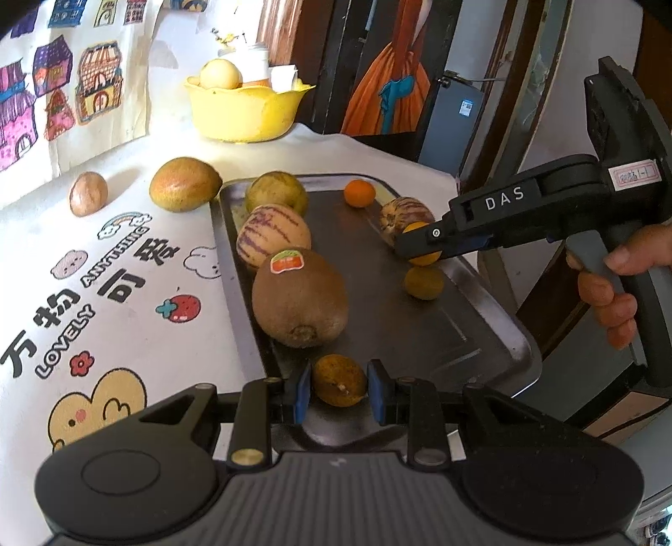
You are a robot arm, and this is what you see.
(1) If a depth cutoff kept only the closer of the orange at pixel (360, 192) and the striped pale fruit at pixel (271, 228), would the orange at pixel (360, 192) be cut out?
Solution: yes
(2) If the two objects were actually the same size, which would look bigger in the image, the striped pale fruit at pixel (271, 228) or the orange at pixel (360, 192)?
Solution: the striped pale fruit
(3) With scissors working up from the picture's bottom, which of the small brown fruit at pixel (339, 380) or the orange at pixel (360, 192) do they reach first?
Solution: the small brown fruit
